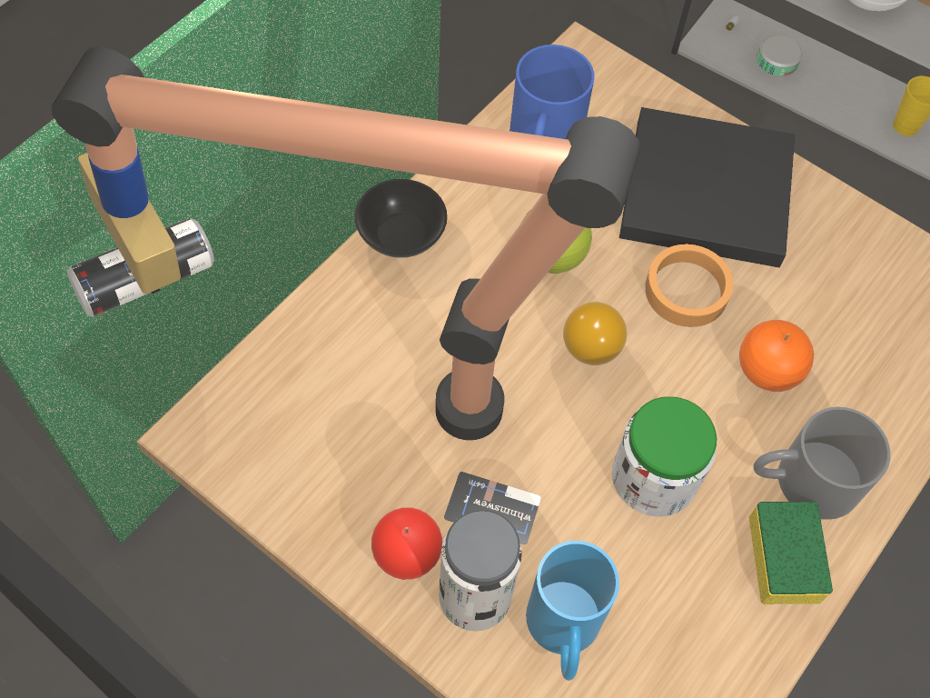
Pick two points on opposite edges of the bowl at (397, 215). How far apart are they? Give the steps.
Actual size ≈ 9.9 cm
Edges: (360, 197), (440, 237)
Size in pixels = sqrt((440 - 360)^2 + (237 - 197)^2) = 89 px
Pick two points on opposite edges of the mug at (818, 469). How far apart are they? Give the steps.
Actual size ≈ 11.4 cm
Edges: (788, 500), (870, 418)
Size in pixels = sqrt((870 - 788)^2 + (500 - 418)^2) = 116 px
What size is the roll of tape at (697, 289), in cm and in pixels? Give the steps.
Actual size ≈ 9.1 cm
Edges: (650, 266), (726, 304)
Size in pixels = sqrt((726 - 650)^2 + (304 - 266)^2) = 85 px
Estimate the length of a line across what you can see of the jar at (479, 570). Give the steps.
Actual size ≈ 6.6 cm
Edges: (441, 561), (516, 579)
Size in pixels = sqrt((516 - 441)^2 + (579 - 561)^2) = 77 px
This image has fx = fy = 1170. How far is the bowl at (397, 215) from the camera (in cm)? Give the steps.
Depth = focal length * actual size / size in pixels = 1170 * 9.9 / 89 = 130.1 cm
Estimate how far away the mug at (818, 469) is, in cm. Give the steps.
Depth = focal length * actual size / size in pixels = 1170 * 11.4 / 116 = 115.0 cm
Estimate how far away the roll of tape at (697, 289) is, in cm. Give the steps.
Depth = focal length * actual size / size in pixels = 1170 * 9.1 / 85 = 125.3 cm
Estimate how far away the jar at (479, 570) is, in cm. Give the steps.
Depth = focal length * actual size / size in pixels = 1170 * 6.6 / 77 = 100.3 cm
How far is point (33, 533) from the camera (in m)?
1.849
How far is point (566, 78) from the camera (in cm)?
135.5
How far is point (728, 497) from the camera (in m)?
1.180
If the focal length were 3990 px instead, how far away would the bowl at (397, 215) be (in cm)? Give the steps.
Depth = focal length * actual size / size in pixels = 3990 * 9.9 / 89 = 443.8 cm
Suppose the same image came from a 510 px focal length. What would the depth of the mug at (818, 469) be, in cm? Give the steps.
Depth = focal length * actual size / size in pixels = 510 * 11.4 / 116 = 50.1 cm
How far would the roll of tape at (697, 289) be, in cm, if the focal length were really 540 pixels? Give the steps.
Depth = focal length * actual size / size in pixels = 540 * 9.1 / 85 = 57.8 cm
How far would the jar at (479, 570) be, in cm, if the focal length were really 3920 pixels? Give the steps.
Depth = focal length * actual size / size in pixels = 3920 * 6.6 / 77 = 336.0 cm
